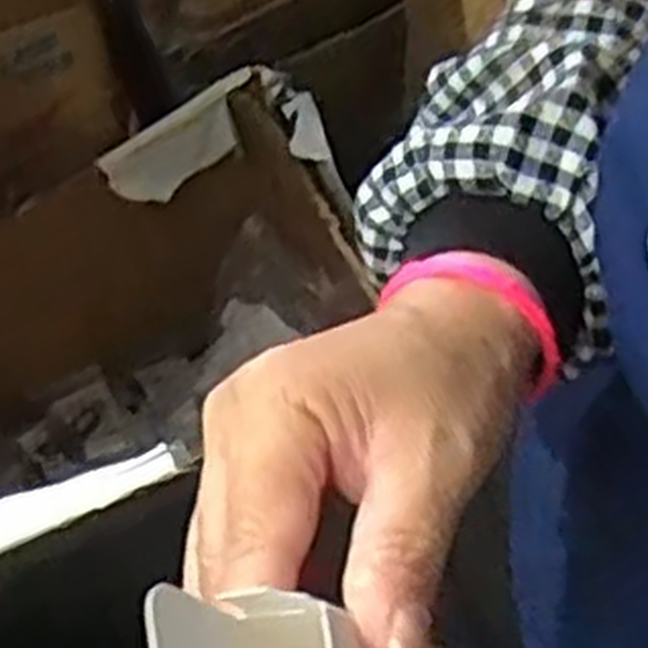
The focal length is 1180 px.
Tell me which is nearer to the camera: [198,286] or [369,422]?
[369,422]

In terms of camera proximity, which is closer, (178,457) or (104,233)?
(178,457)

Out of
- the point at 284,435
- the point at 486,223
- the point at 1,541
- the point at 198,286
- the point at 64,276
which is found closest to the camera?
the point at 284,435

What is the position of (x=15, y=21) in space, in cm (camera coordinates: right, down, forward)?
(-20.8, -20.3, 80.1)

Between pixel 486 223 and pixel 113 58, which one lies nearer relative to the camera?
pixel 486 223

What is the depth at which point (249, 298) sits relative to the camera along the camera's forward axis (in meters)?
0.979

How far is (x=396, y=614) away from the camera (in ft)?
0.763

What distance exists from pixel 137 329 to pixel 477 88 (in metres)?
0.719

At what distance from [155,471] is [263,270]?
0.292 m

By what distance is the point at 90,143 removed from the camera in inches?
37.01

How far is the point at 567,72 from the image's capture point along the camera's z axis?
330mm

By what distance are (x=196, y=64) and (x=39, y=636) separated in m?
0.471

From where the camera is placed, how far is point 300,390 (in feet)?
0.869

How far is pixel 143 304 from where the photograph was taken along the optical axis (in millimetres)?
1016

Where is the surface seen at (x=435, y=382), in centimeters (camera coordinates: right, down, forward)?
(2.5, 1.3, 27.5)

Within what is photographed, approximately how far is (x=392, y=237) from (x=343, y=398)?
0.341ft

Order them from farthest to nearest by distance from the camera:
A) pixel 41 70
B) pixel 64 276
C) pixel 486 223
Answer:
1. pixel 64 276
2. pixel 41 70
3. pixel 486 223

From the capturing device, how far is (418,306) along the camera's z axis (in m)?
0.303

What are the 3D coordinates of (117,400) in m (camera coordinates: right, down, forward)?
(-0.186, 0.068, 1.055)

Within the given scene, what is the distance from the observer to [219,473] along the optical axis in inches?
10.61

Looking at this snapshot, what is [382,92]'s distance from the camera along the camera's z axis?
1091mm

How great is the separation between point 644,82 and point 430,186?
6.6 cm

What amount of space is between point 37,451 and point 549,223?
768mm
